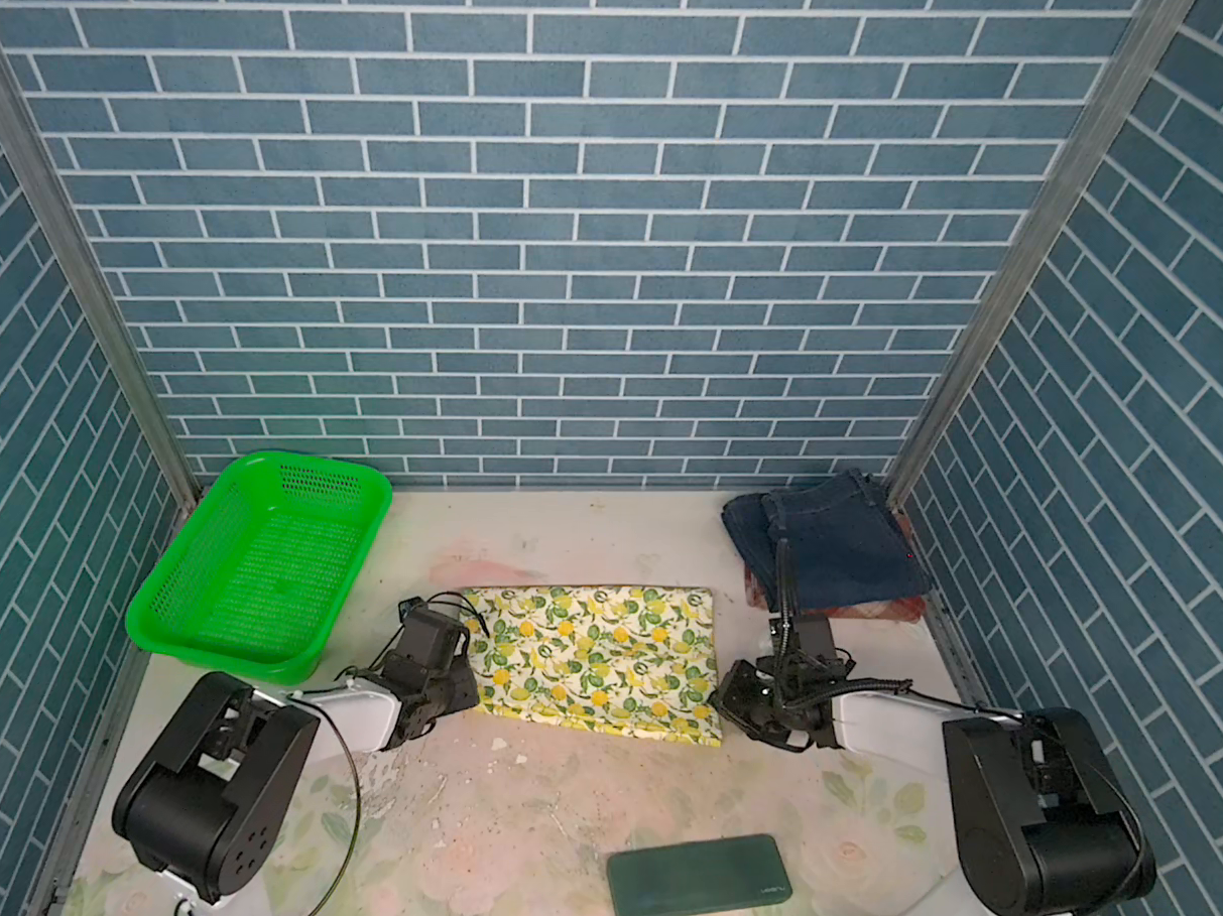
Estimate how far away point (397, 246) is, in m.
0.956
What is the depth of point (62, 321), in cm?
94.5
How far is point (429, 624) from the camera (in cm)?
78.1
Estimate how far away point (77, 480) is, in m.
0.966
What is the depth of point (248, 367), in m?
1.097
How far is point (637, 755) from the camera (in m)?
0.944
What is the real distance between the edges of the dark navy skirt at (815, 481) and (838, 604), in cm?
20.5
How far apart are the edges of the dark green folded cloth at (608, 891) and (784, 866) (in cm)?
20.3
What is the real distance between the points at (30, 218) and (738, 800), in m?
1.105
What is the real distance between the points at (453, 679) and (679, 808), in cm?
31.6
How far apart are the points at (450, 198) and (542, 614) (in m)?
0.550
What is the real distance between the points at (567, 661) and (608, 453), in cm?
39.0
